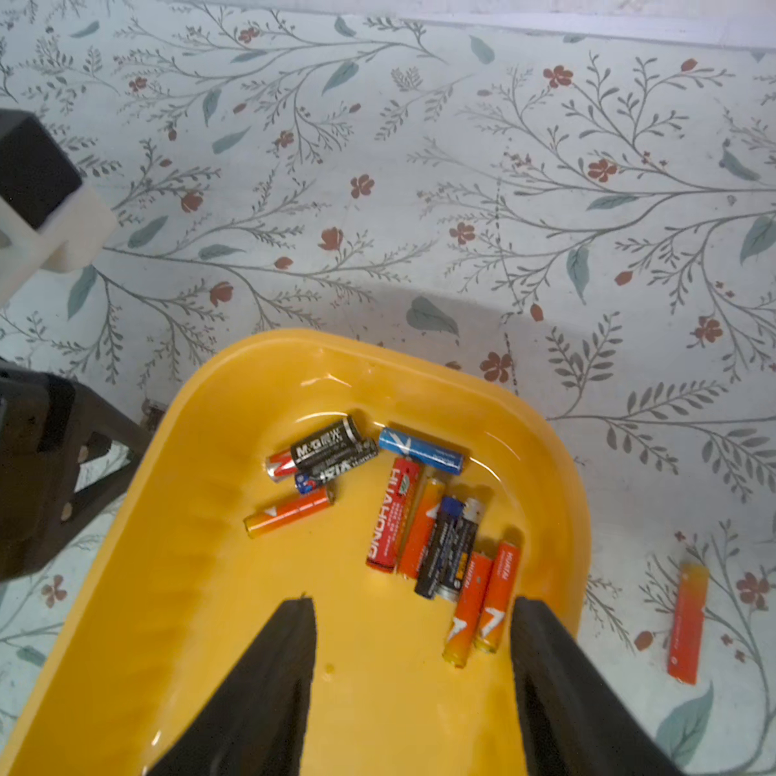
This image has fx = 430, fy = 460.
Range to the orange battery at column 689, row 621?
1) 181 millimeters
2) 304 millimeters
Answer: 1) 181 millimeters
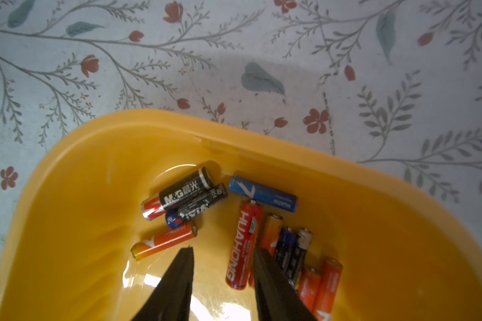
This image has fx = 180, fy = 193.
Range to the red battery at column 244, row 244?
1) 109 millimeters
2) 58 millimeters
Answer: 1) 109 millimeters
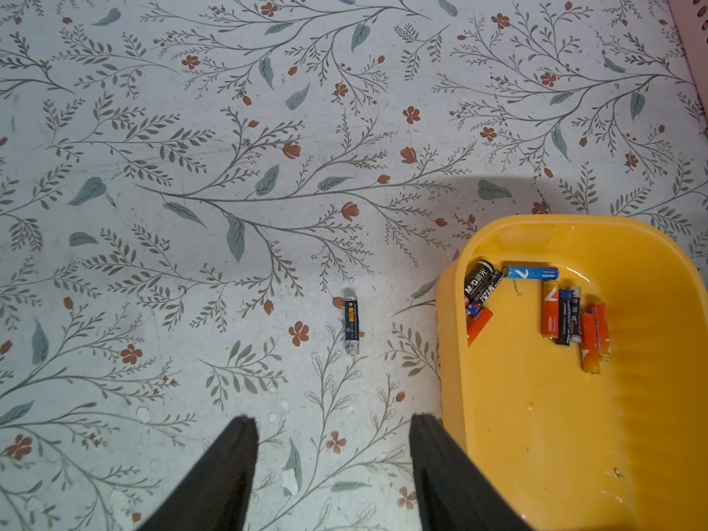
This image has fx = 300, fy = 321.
Range to the black battery at column 352, row 325?
1) 229 millimeters
2) 115 millimeters
Answer: 1) 229 millimeters
